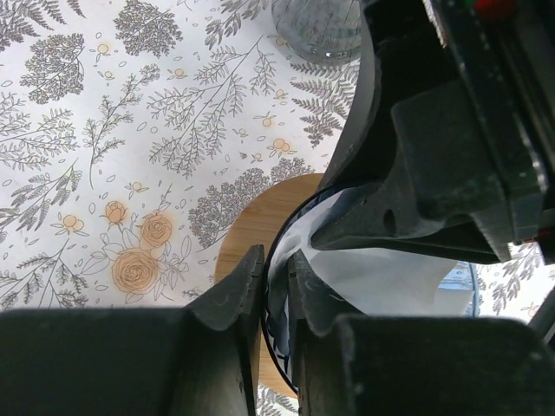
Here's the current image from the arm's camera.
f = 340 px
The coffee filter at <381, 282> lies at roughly 165 millimeters from the camera.
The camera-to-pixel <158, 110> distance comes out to 318 millimeters.
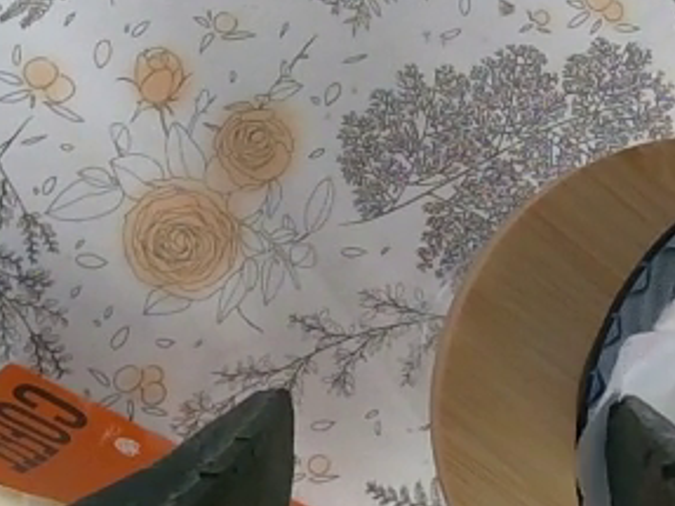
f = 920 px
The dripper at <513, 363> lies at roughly 188 millimeters from the camera.
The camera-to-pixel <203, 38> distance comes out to 332 millimeters.
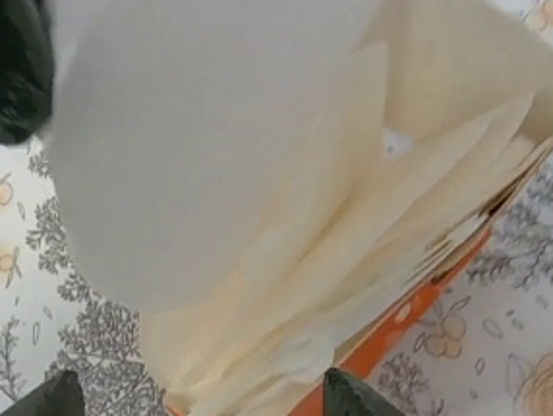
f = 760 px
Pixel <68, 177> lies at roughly 108 millimeters from the camera.
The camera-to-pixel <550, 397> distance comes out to 284 millimeters.
